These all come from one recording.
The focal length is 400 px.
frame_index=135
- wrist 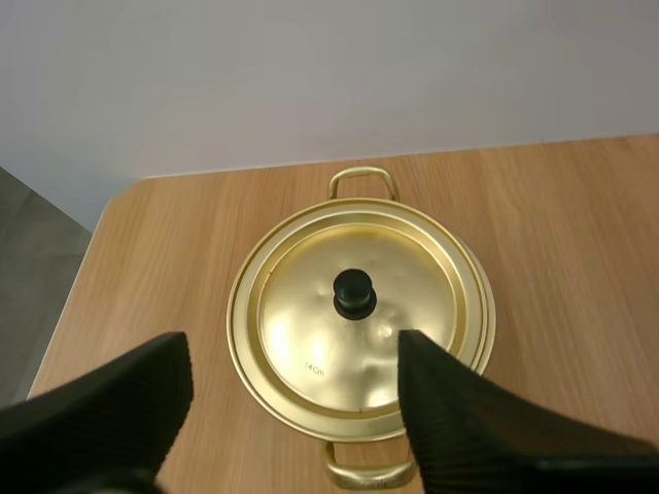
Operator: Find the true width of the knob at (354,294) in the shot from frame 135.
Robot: 0.025 m
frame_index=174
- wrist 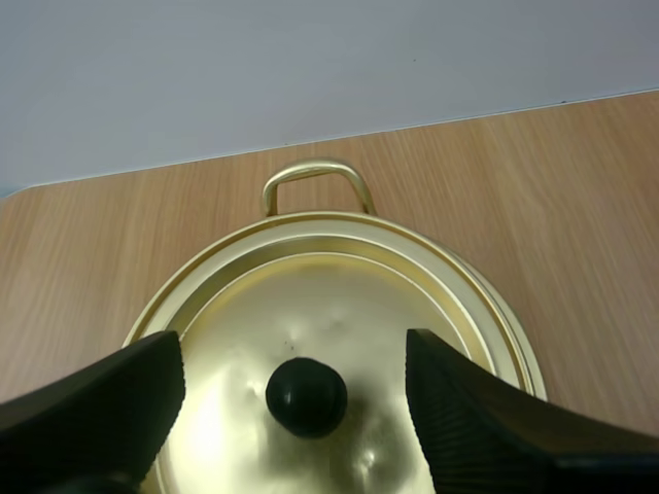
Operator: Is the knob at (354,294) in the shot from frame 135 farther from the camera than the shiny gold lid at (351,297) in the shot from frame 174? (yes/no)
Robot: Yes
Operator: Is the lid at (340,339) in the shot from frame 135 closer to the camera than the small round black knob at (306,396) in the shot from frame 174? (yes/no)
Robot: No
